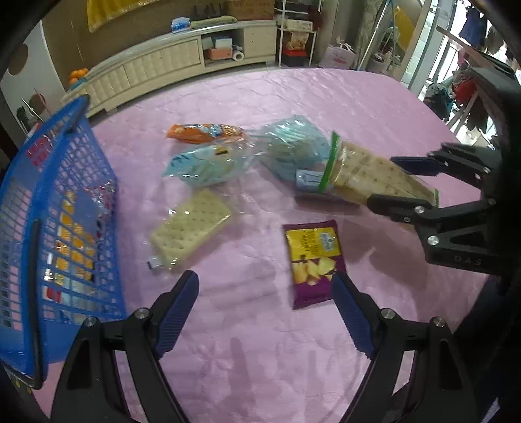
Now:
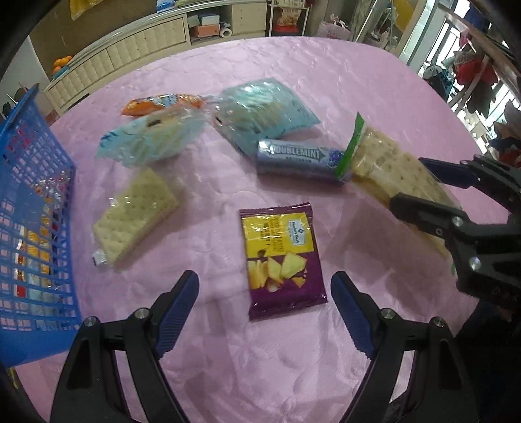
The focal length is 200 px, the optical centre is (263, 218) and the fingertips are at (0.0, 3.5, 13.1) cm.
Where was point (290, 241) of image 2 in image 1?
[323, 248]
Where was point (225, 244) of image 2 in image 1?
[273, 251]
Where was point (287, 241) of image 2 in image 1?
[321, 248]
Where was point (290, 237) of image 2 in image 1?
[323, 245]
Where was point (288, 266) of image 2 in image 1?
[322, 266]
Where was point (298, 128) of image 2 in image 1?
[323, 160]
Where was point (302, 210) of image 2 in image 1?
[329, 225]
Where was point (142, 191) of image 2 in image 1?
[201, 207]
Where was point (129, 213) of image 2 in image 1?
[190, 224]
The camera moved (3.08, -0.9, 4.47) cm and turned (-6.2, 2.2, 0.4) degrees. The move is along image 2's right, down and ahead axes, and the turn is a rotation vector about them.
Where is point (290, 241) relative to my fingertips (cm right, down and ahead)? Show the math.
In image 1: (323, 248)
Lens distortion: too large to triangulate
Depth by eye: about 13.8 cm
Right of the camera = (x - centre x) * depth / focal length = (290 - 263) * 13.8 / 200 = 1.9 cm
Down from the camera = (y - centre y) * depth / focal length = (241 - 218) * 13.8 / 200 = 1.6 cm
From the fingertips = (right, down, depth) - fingertips = (1.9, 1.6, 13.8) - (0.0, 3.5, 13.1) = (1.9, -1.9, 0.7) cm
Between the fingers? maybe
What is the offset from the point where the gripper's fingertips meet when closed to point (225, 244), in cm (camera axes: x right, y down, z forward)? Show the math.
In image 1: (273, 251)
Lens distortion: small
Corrected for the turn = (273, 251) rotated by (6.2, -2.2, -0.4) degrees = (265, 229)
Shift in x = 265 - 225 = 40 px
Pixels from centre = 265 - 263 = 2 px
Depth = (focal length * move right - pixels from centre * move ahead) / shift = (200 * 3.08 - 2 * 4.47) / 40 = (616 - 8.94) / 40 = 607.06 / 40 = 15.2 cm
Right of the camera = (x - centre x) * depth / focal length = (225 - 263) * 15.2 / 200 = -2.9 cm
Down from the camera = (y - centre y) * depth / focal length = (244 - 218) * 15.2 / 200 = 2.0 cm
From the fingertips = (right, down, depth) - fingertips = (-2.9, 2.0, 15.2) - (0.0, 3.5, 13.1) = (-2.9, -1.5, 2.1) cm
Between the fingers? no
